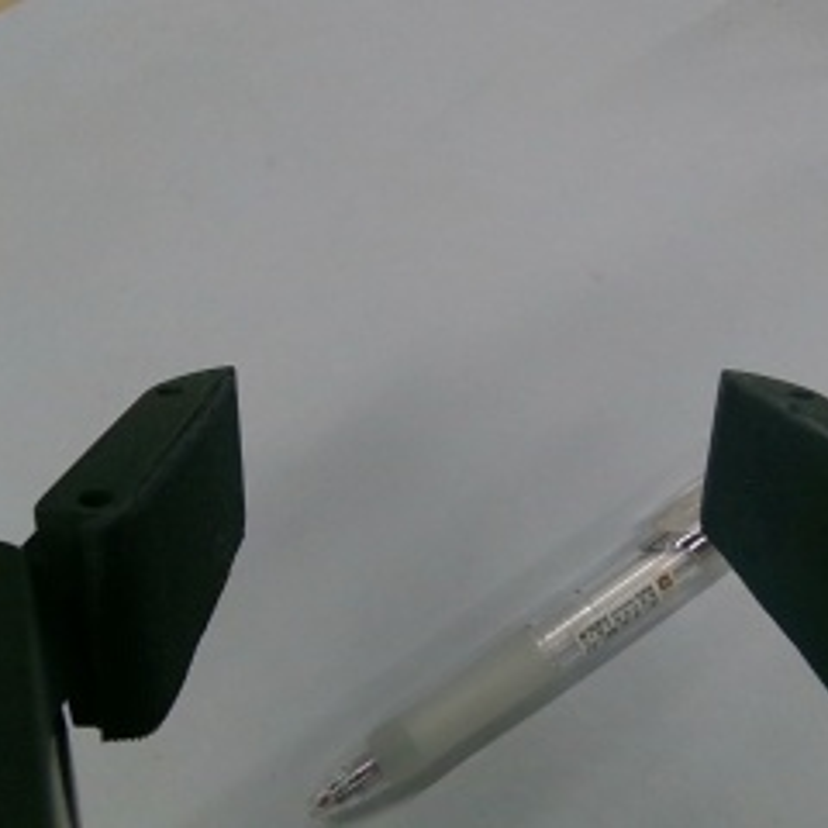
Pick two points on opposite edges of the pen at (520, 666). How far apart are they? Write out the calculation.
Real size: about 1.6 cm
Opposite edges: (499, 639), (548, 702)
Size in the image = sqrt((548 - 499)^2 + (702 - 639)^2) = 80 px
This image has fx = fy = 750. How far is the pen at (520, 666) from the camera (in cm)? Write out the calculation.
Distance = focal length * real size / size in the image = 750 * 1.6 / 80 = 15.0 cm
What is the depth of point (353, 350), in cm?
20.0
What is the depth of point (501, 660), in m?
0.155
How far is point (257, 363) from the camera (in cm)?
20.2
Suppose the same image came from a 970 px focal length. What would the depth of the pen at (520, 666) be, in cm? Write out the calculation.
Distance = focal length * real size / size in the image = 970 * 1.6 / 80 = 19.4 cm
